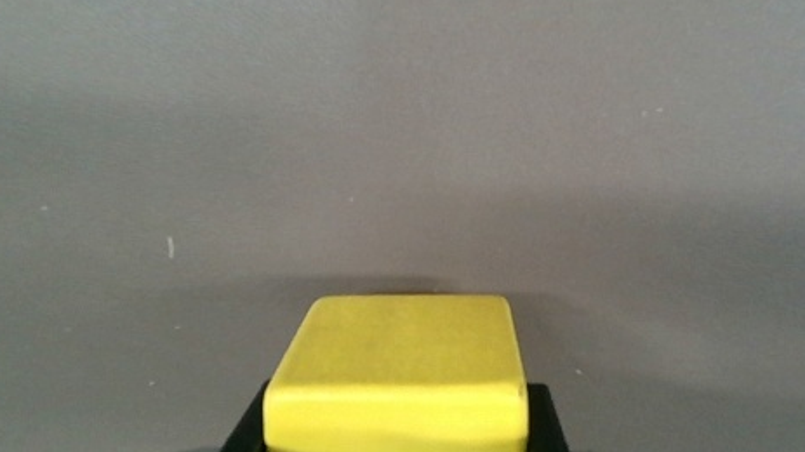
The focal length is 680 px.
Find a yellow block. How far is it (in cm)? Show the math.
Pixel: (399, 392)
Opposite edges: (266, 443), (525, 443)
Apparent size = 525 - 266 = 259 px
Actual size ≈ 4.8 cm
Depth = focal length × actual size / apparent size = 680 × 4.8 / 259 = 12.6 cm
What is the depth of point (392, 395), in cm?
12.2
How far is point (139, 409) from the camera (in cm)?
20.9
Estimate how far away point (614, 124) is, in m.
0.188
